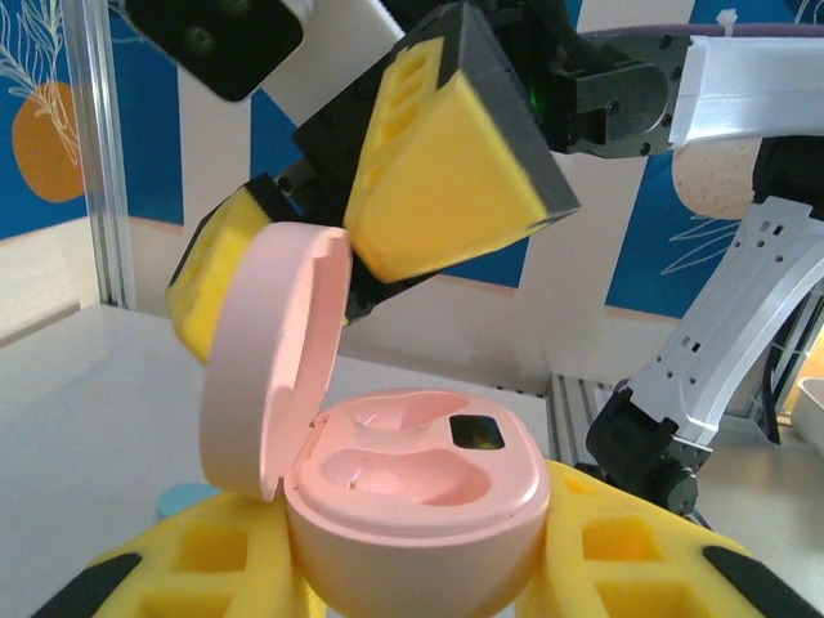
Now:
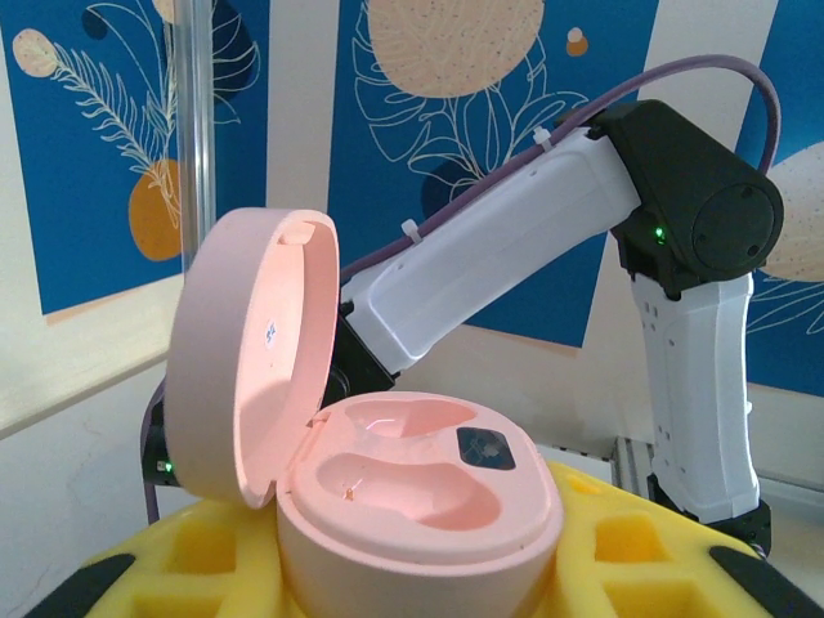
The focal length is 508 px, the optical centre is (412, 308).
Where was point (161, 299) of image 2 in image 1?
[62, 247]
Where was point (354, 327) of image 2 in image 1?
hidden
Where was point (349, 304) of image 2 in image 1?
hidden
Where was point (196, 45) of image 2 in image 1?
out of view
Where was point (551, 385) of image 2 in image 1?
[488, 326]
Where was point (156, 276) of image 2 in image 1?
[54, 219]
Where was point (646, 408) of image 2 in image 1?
[579, 346]
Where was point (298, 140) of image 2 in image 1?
hidden
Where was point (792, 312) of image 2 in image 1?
[714, 249]
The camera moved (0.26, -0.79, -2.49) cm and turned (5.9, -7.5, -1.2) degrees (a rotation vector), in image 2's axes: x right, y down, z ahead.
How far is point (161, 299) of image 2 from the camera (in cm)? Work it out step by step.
Same point in image 1: (62, 247)
Lens distortion: small
Corrected for the turn = (62, 247) rotated by (-5.9, 7.5, 1.2) degrees = (155, 296)
Disparity in x = 155 − 161 = -6 px, too small to triangulate
Estimated depth ≈ 83.7 cm
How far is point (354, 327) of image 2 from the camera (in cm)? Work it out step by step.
Same point in image 1: hidden, so can't triangulate
Estimated depth ≈ 28.9 cm
